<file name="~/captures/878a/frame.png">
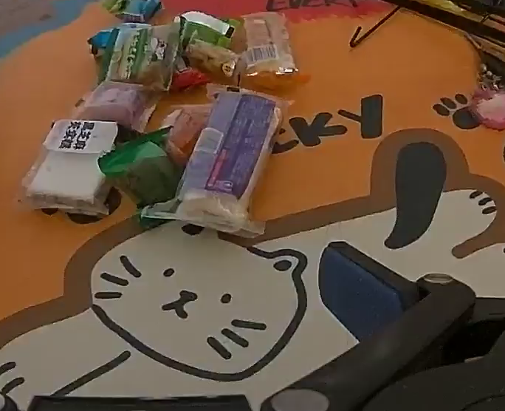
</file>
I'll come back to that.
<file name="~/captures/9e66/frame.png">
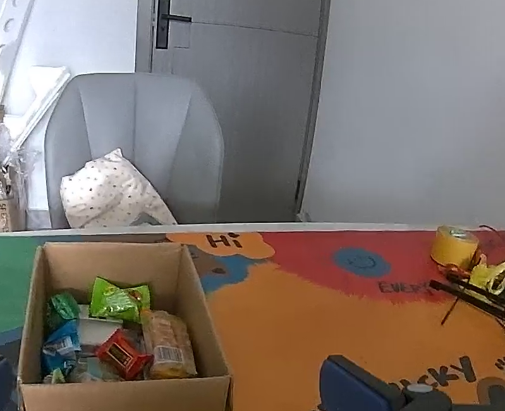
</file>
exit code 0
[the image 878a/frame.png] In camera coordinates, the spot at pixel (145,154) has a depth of 32.8cm.
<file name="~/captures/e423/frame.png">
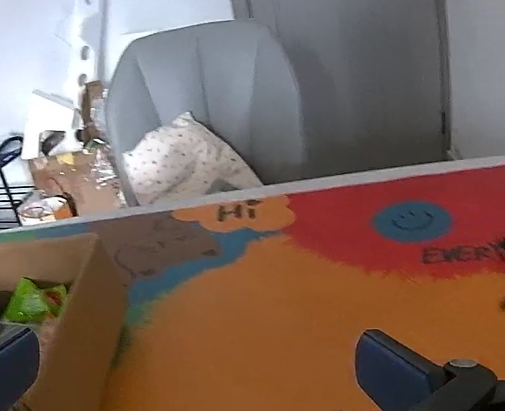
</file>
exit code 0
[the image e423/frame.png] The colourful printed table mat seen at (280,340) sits 43.5cm from the camera.
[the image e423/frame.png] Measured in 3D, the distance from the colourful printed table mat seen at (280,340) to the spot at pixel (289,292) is 6.9cm.
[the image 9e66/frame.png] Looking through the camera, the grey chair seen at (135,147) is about 126.9cm away.
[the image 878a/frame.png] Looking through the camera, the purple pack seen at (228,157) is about 33.6cm away.
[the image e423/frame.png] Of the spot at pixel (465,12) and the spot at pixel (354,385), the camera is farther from the spot at pixel (465,12).
